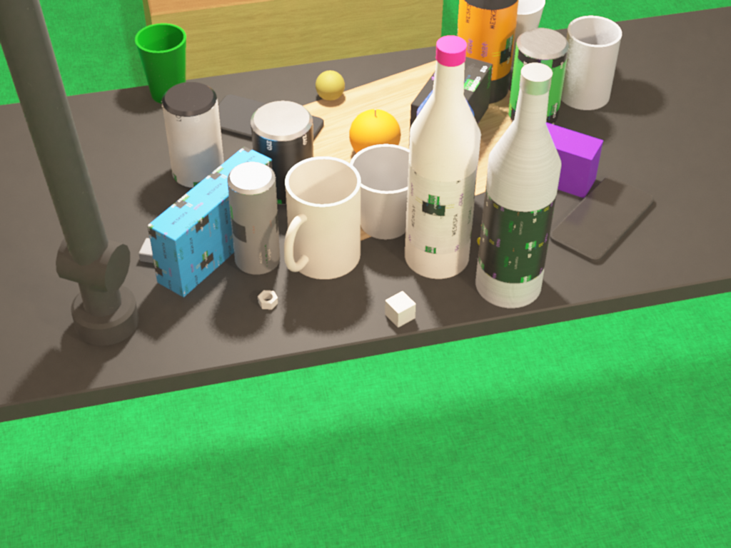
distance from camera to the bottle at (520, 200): 4.1 feet.
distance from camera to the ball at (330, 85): 5.2 feet.
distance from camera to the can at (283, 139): 4.6 feet.
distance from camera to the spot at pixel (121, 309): 4.3 feet.
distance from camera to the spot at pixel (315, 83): 5.4 feet.
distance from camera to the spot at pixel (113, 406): 7.9 feet.
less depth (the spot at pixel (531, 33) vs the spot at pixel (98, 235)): The spot at pixel (98, 235).
